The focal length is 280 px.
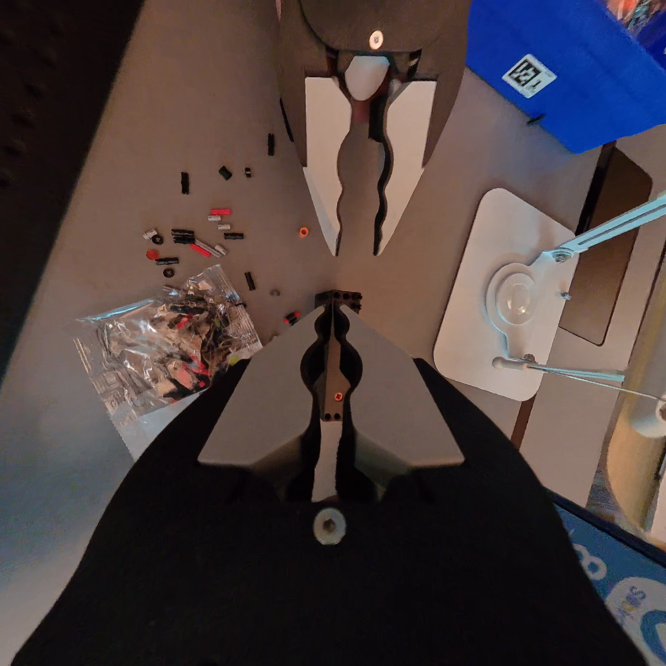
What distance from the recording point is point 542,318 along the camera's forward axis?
352 millimetres

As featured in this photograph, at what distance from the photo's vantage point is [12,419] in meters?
0.208

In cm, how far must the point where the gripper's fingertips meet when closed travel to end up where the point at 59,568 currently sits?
30.6

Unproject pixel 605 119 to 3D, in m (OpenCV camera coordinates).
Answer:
(0.292, -0.229, 0.300)

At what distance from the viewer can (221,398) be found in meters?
0.079

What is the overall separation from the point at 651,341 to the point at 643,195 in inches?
15.22

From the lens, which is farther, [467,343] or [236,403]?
[467,343]

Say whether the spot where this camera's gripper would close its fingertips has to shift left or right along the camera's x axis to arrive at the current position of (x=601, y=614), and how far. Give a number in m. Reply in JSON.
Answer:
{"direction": "right", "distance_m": 0.041}

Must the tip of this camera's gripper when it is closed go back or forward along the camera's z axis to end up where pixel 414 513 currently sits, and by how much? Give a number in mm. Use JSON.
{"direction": "back", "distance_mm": 101}

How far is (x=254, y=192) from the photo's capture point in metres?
0.248

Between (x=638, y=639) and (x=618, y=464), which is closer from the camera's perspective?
(x=638, y=639)

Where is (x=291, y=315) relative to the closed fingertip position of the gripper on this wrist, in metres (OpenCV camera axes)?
(-0.039, -0.001, 0.108)

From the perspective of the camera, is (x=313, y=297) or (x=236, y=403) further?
(x=313, y=297)

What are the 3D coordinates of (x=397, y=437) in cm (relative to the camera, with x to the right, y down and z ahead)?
(1.6, 2.6, 6.9)

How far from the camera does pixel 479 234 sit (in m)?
0.318

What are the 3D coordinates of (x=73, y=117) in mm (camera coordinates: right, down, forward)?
(-183, -152, 197)

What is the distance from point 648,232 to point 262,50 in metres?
0.554

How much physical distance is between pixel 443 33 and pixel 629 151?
442mm

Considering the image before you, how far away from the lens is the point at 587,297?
0.379m

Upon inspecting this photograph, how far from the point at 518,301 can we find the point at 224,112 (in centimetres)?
35.8

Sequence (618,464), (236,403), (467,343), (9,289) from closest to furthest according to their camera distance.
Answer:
(236,403)
(618,464)
(9,289)
(467,343)

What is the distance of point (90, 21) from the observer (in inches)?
7.61

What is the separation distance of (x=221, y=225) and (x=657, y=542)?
1.170 ft

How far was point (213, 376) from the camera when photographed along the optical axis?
23.6 cm

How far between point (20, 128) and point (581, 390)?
2.052 ft

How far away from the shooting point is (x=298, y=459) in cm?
7.1

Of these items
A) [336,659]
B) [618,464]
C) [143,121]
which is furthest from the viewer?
[143,121]
